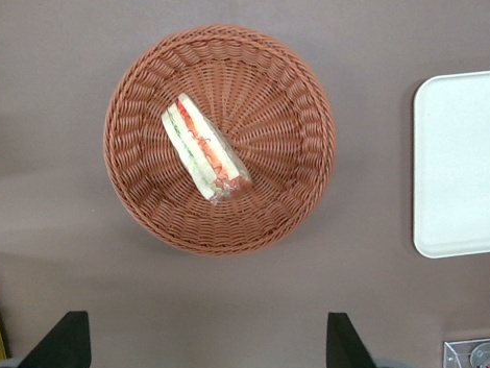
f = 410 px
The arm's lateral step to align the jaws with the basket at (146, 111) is 4.4 inches to the left.
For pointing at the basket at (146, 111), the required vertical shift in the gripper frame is up.
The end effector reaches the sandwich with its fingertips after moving 1.1 inches to the left, 1.9 inches up and 12.6 inches forward.
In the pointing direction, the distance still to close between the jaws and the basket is 15.6 inches.
